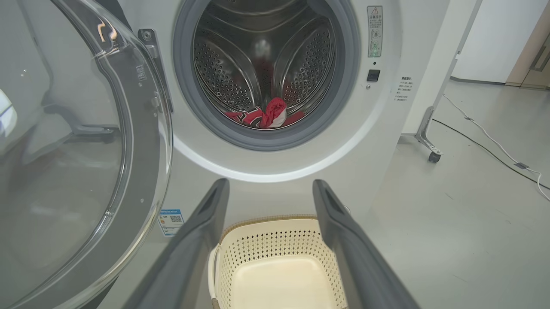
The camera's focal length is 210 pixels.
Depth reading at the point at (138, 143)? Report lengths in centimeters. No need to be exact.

27 cm

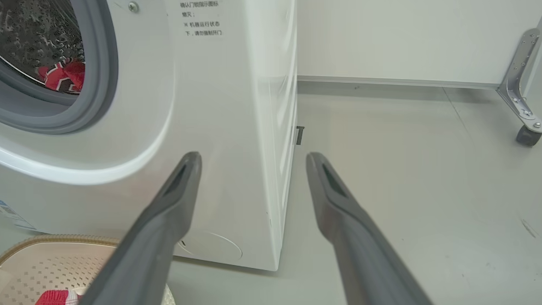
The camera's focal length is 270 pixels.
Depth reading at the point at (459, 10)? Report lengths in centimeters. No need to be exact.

63 cm

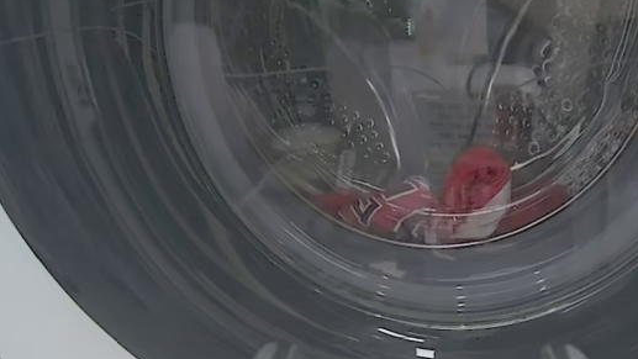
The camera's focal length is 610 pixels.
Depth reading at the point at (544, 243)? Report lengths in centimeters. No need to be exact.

37 cm

